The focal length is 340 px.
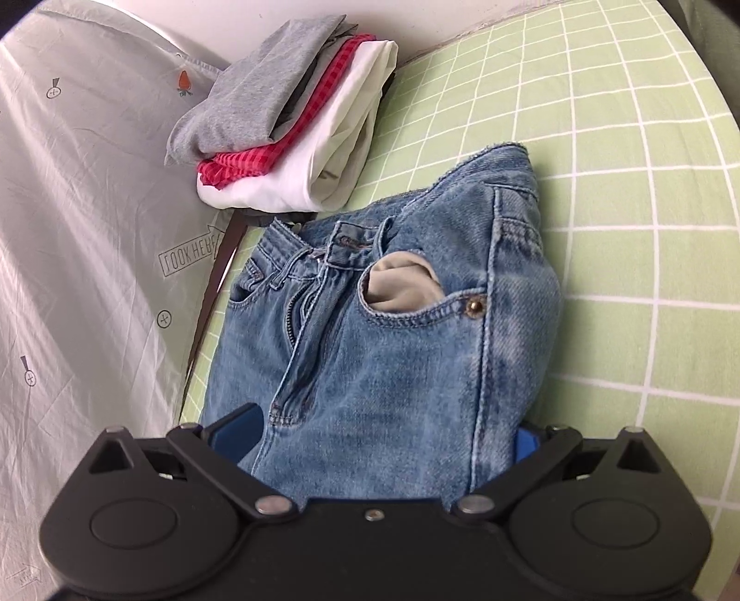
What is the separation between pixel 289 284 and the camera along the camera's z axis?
0.965 feet

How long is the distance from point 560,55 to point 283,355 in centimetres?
34.1

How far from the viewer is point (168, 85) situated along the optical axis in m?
0.418

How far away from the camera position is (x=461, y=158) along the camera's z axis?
23.1cm

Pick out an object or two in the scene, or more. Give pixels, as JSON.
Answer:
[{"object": "jeans", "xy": [393, 324]}, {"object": "white carrot-print sheet", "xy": [83, 241]}]

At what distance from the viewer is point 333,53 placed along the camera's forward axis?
0.989 feet

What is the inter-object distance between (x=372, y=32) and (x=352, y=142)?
225 mm

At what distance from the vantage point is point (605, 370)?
4.67 inches

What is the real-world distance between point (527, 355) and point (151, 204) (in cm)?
56.1

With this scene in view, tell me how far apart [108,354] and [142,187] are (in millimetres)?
278

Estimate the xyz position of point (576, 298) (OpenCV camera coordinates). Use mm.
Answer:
(90, -10, 139)

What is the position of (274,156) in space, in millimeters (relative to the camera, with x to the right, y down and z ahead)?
(-101, -160, 298)

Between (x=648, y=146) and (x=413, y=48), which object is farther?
(x=413, y=48)

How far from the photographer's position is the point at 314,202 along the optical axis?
302 millimetres

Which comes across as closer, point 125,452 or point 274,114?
point 125,452

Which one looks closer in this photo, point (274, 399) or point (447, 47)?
point (274, 399)

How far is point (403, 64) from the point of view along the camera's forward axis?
0.395m

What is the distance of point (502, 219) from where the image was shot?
0.132m
